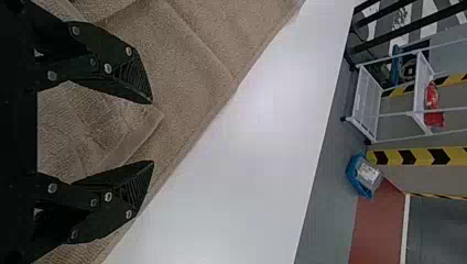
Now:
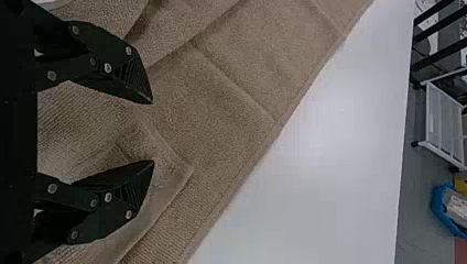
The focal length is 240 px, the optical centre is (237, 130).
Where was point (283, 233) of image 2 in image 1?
[230, 173]
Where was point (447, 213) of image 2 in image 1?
[357, 177]
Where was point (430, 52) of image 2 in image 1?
[367, 38]
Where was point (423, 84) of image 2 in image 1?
[357, 66]
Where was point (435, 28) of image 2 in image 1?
[375, 16]
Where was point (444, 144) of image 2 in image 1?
[364, 121]
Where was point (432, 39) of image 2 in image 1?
[371, 26]
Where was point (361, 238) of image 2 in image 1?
[291, 180]
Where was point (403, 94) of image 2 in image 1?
[339, 68]
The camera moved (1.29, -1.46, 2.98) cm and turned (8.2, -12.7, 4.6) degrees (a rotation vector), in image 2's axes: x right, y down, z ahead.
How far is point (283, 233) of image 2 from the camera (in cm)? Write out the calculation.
Match in image 1: (230, 173)
Lens distortion: small
With the camera's turn undone = (230, 173) rotated by (-8.2, 12.7, -4.6) degrees = (290, 209)
Disparity in y = 209 − 233 = -24 px
Pixels from centre = 209 − 130 = 79 px
Depth = (focal length × move down − pixels from centre × move ahead) / disparity = (240 × (-1.46) − 79 × 2.98) / (-24) = (-350.4 − 235.42) / (-24) = -585.82 / (-24) = 24.4 cm
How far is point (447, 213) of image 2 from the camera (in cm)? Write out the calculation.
Match in image 1: (357, 177)
Lens distortion: small
With the camera's turn undone = (357, 177) rotated by (-8.2, 12.7, -4.6) degrees = (446, 210)
Disparity in y = 210 − 213 = -3 px, too small to triangulate
Depth ≈ 145.8 cm
